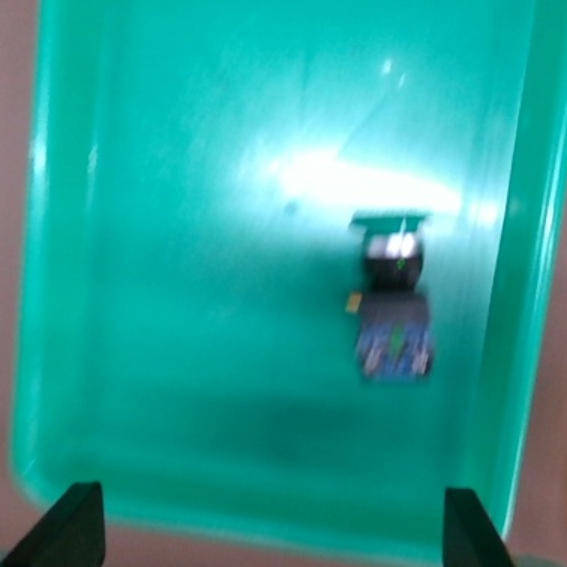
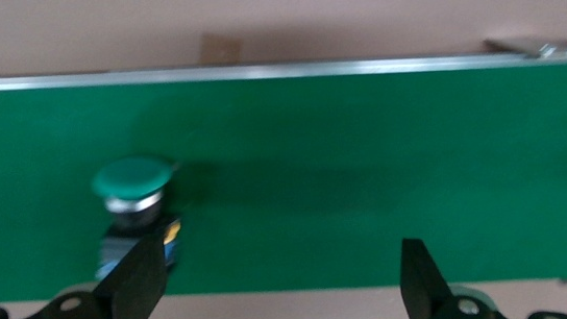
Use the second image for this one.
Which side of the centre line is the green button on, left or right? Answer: left
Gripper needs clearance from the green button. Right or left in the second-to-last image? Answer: left
